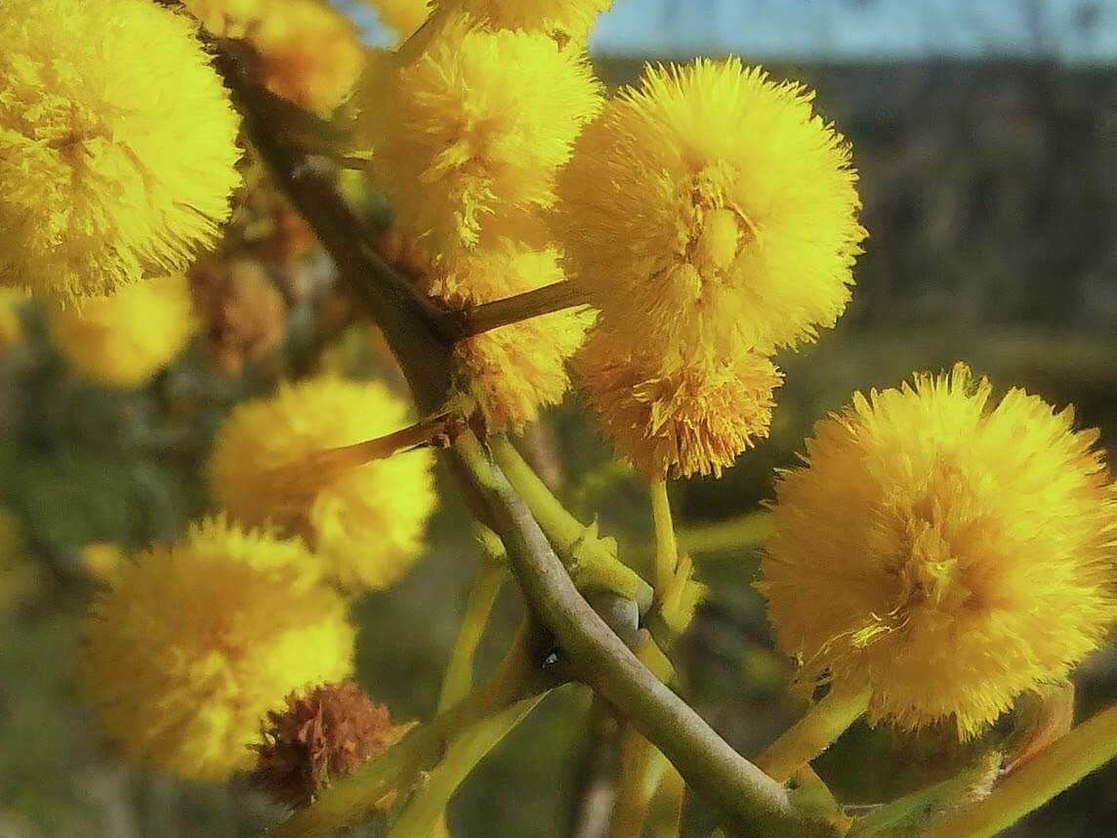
Between the cluster of yellow flowers located at x=257, y=576 and the yellow wattle flower ball located at x=84, y=137, how far is it?
Answer: Best guess: 2.5 cm.
Please tell me how long the cluster of yellow flowers located at x=257, y=576 is.
Answer: It's about 1.9 cm long.
